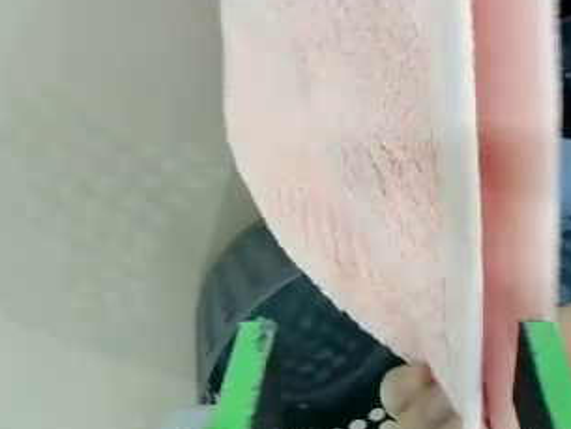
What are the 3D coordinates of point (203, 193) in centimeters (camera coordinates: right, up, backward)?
(-6.7, 1.6, -54.2)

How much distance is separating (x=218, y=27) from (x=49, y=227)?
20.6 centimetres

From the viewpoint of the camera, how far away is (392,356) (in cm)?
60.6

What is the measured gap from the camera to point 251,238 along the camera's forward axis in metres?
0.50

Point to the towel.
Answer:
(373, 60)

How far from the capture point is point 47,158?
505 mm

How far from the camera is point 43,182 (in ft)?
1.67

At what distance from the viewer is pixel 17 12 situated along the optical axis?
0.47 m

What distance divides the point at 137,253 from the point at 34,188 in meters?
0.10

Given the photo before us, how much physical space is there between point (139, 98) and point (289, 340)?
243 millimetres

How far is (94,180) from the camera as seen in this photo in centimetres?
51.8

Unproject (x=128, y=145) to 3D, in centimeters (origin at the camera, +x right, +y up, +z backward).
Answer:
(-12.4, 5.3, -51.8)

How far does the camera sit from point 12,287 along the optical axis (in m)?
0.52

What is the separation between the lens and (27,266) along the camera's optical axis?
51.8 centimetres
